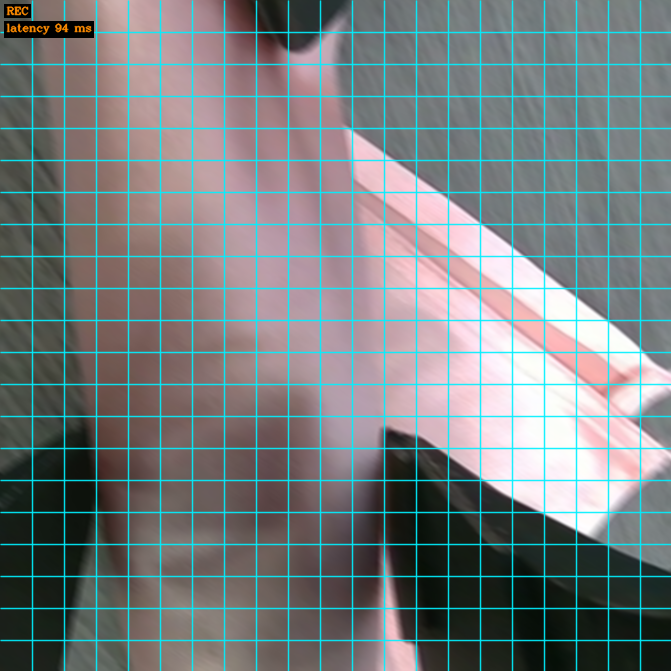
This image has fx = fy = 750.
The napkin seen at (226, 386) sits 3.5 cm from the gripper's fingertips.
